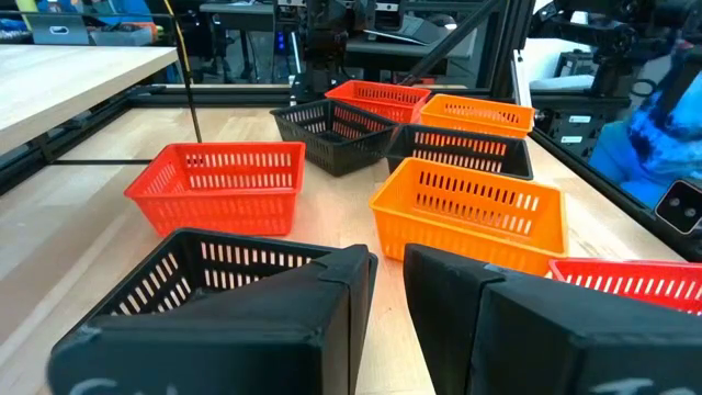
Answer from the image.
The estimated depth of the point at [525, 262] from the camera is 10.1 inches.
Checking the point at [597, 360] against the point at [183, 132], the one with less depth is the point at [597, 360].
Checking the point at [52, 347] against the point at [423, 34], the one with less depth is the point at [52, 347].
